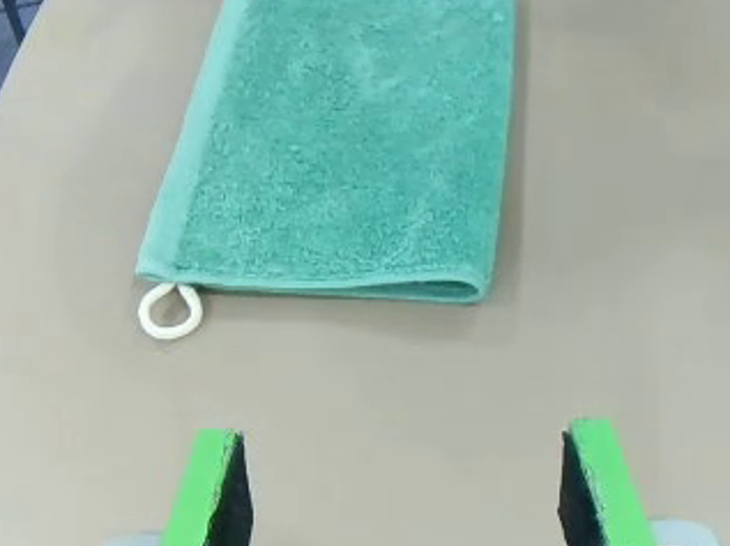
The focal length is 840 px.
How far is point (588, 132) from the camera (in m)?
0.425
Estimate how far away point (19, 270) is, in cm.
41.0
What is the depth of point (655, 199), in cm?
40.2
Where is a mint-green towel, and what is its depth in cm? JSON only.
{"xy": [339, 162], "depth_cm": 42.1}
